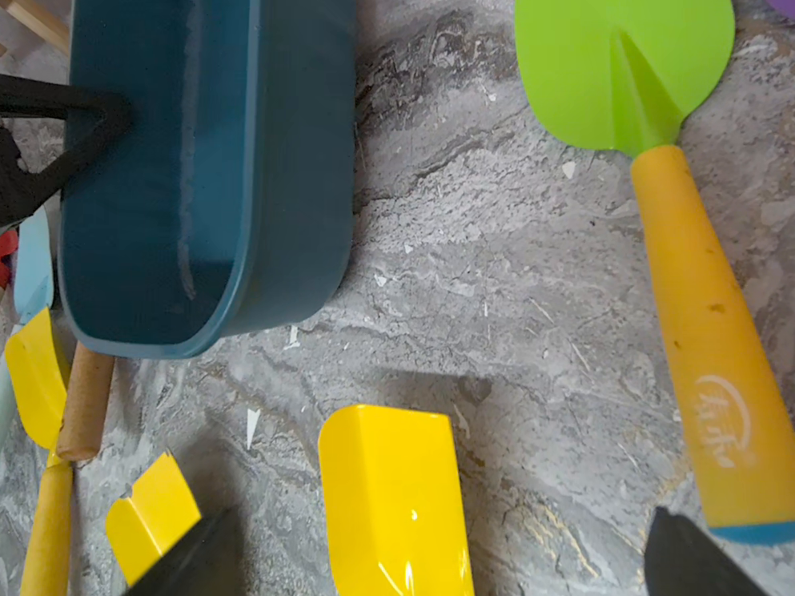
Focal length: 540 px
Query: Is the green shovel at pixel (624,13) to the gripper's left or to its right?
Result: right
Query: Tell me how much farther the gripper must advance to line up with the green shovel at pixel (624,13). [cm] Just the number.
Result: 14.5
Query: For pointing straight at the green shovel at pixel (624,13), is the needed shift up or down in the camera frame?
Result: up
